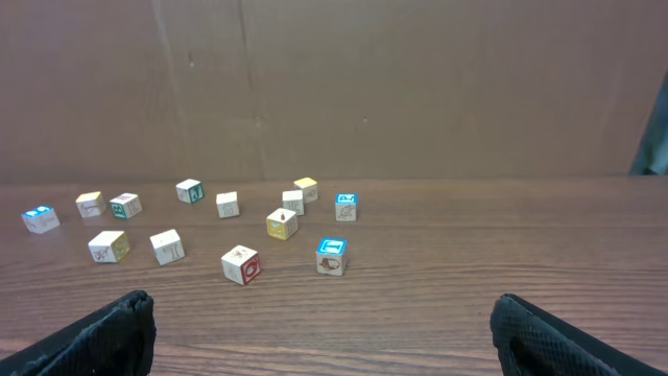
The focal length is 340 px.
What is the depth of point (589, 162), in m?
0.598
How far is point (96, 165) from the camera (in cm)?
68.5
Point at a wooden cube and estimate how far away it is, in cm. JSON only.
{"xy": [240, 261], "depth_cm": 37.7}
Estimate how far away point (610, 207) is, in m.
0.498
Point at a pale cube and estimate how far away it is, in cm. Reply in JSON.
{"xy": [165, 241], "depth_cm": 42.4}
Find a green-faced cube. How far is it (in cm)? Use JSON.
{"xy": [126, 205], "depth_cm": 53.4}
